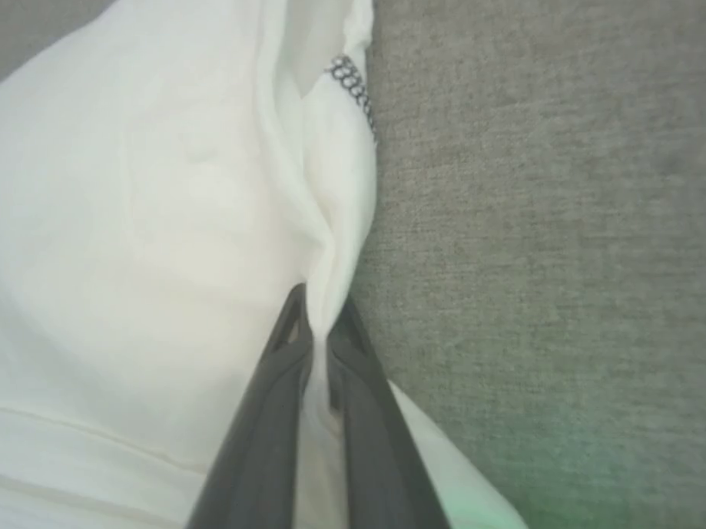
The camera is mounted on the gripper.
<question>The garment at (66,238) further away than the spot at pixel (631,458)?</question>
<answer>Yes</answer>
<question>Who's farther from the camera here, the spot at pixel (699,226) or the spot at pixel (128,41)?</question>
<answer>The spot at pixel (128,41)</answer>
<question>what is distance of the spot at pixel (141,89) to the camera
Measure in inches.</question>
<answer>About 5.1 in</answer>
<question>What's farther from the viewpoint: the spot at pixel (170,4) or the spot at pixel (462,267)?</question>
<answer>The spot at pixel (170,4)</answer>
<question>What's the distance from my viewpoint to the spot at pixel (8,304)? Measure in inches.</question>
<answer>About 5.2 in</answer>
